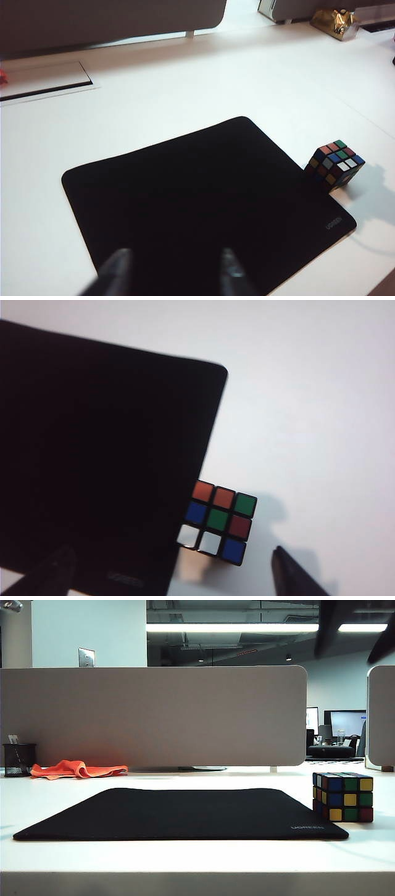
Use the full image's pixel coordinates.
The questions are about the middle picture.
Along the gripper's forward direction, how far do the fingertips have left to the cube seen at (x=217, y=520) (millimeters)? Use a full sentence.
Along where the gripper points, the separation between its tips and the cube seen at (x=217, y=520) is 107 millimeters.

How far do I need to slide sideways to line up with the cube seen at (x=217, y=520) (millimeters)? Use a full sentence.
Measured sideways from the fingers, the position of the cube seen at (x=217, y=520) is 21 millimeters to the right.

